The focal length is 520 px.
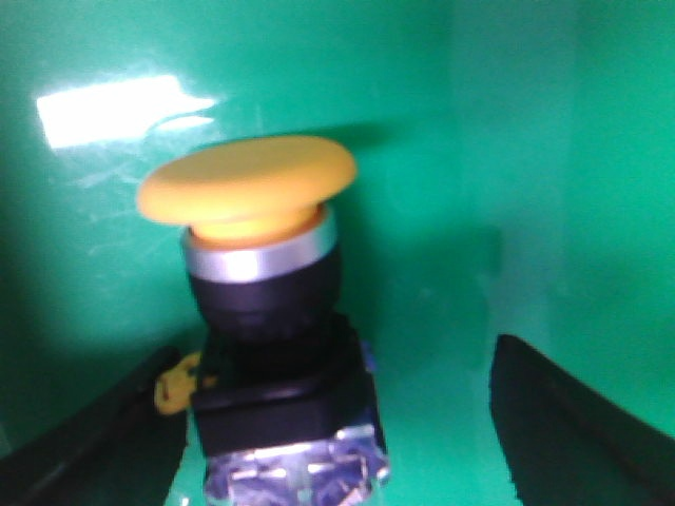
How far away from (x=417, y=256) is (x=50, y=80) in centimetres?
8.8

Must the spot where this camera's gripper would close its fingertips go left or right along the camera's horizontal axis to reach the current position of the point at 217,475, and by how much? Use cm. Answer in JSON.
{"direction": "left", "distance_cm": 2.4}

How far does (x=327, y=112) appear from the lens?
0.371 feet

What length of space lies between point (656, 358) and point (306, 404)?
0.343 ft

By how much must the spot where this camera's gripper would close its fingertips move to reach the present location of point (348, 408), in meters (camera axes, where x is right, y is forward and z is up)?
(0.000, -0.018, 0.000)

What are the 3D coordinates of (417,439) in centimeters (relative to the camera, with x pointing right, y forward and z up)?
(2.3, 14.2, -5.4)

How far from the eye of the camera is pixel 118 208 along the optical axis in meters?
0.114

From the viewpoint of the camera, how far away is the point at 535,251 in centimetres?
13.0

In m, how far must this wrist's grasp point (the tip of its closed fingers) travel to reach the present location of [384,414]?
0.028

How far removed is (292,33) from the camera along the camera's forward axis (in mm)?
108

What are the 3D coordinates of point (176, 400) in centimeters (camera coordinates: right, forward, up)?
(-3.0, 10.1, -3.1)

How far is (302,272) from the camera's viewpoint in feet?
0.301

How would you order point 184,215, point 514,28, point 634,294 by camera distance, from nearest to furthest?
point 184,215 < point 514,28 < point 634,294

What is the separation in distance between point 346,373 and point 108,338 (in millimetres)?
60

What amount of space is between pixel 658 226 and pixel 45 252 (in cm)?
14.5

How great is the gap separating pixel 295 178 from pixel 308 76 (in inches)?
1.32

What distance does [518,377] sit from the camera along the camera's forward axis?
0.100 metres

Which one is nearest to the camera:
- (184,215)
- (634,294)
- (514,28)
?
(184,215)

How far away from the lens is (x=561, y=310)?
5.31 inches

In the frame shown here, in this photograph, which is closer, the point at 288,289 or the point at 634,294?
the point at 288,289

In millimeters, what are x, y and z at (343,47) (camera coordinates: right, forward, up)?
(2, 110, 41)

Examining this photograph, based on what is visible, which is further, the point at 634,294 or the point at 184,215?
the point at 634,294

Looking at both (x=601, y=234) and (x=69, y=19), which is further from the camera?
(x=601, y=234)

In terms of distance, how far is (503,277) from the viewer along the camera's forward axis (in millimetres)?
130

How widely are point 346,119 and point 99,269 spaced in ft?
0.212

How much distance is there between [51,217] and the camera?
11.3 centimetres

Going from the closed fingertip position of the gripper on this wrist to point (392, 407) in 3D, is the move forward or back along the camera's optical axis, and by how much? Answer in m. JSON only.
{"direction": "forward", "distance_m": 0.021}
